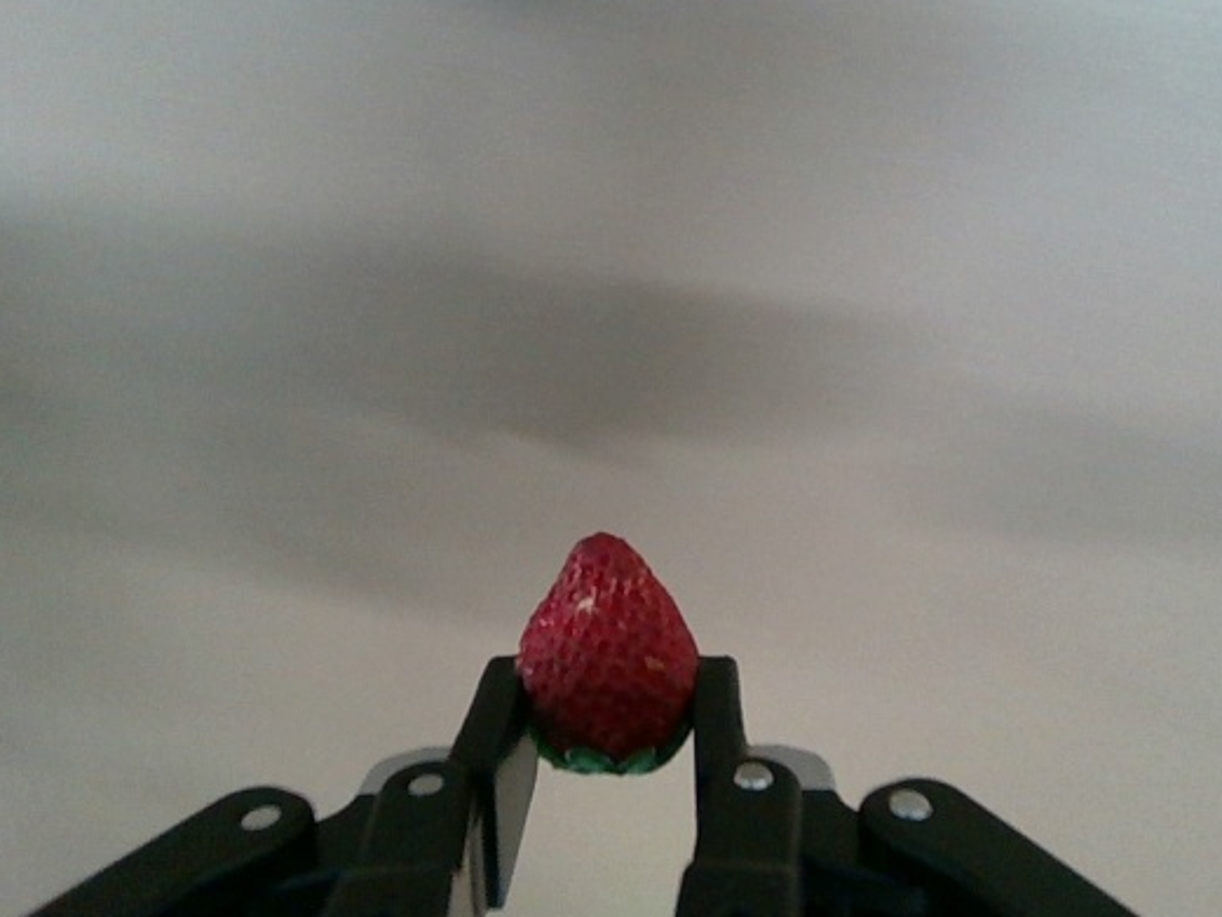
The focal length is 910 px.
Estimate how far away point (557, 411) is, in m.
0.26
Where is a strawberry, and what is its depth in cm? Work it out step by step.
Position in the image: (606, 662)
Opposite edges: (584, 771), (633, 546)
Size in the image = sqrt((633 - 584)^2 + (771 - 546)^2) = 230 px
Real size: about 3.6 cm
Depth = focal length * real size / size in the image = 910 * 3.6 / 230 = 14.2 cm
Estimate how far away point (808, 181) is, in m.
0.21
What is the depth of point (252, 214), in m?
0.25
